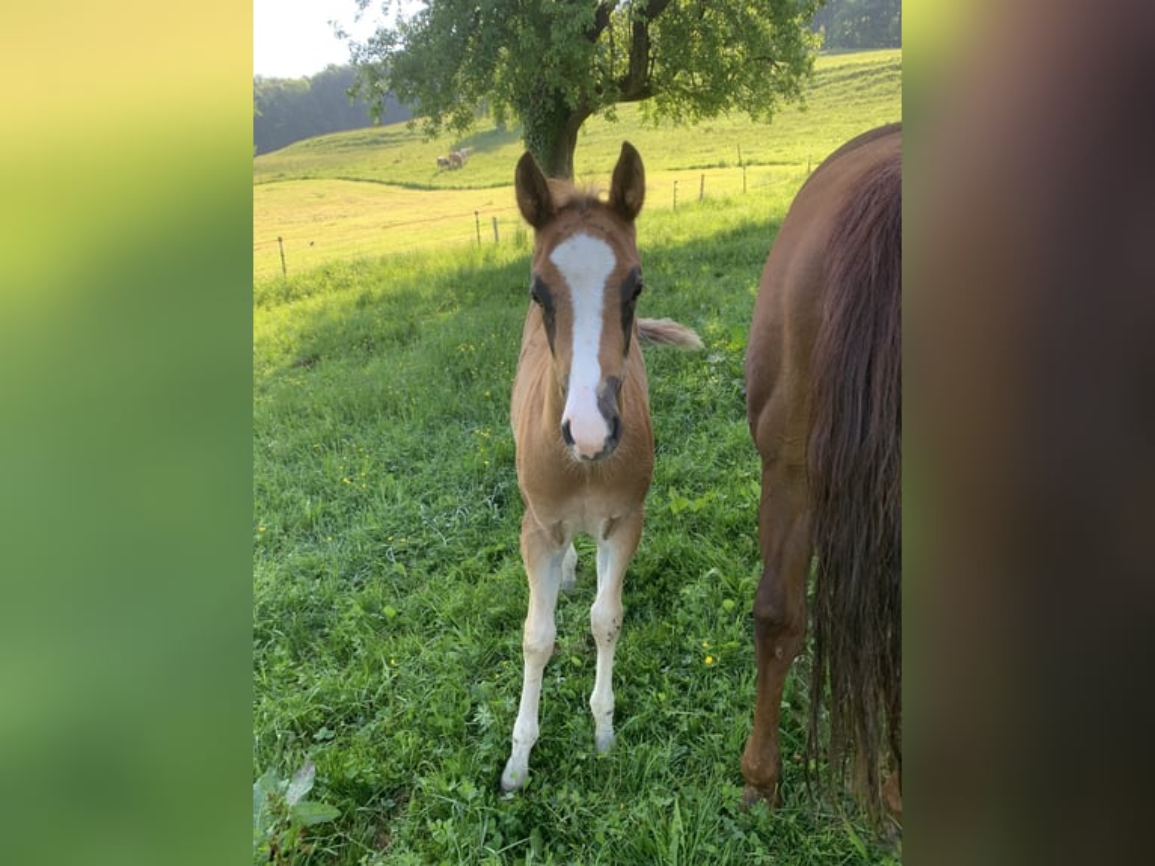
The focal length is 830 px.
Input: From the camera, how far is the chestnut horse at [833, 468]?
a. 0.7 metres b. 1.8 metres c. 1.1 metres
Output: b
